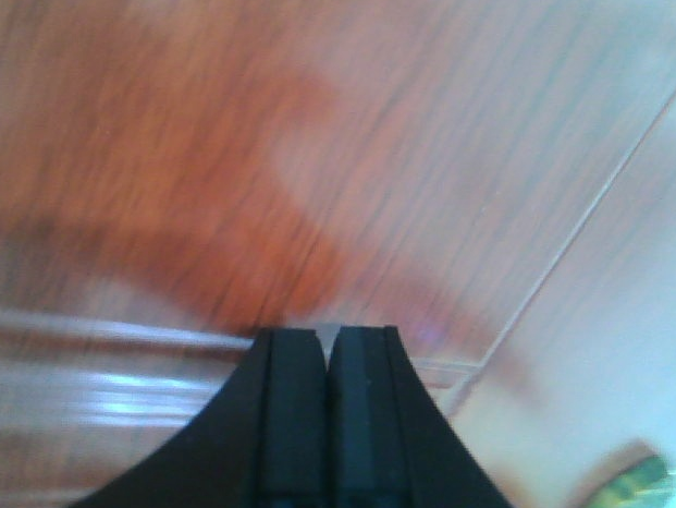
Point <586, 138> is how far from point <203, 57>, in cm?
Around 9.5 cm.
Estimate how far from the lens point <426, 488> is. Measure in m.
That's 0.069 m.
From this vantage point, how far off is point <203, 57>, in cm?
Its depth is about 8.8 cm.
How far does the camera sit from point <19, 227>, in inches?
3.5 in or so.
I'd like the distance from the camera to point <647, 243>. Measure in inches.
Close to 6.5 in.
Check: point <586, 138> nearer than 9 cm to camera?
No.
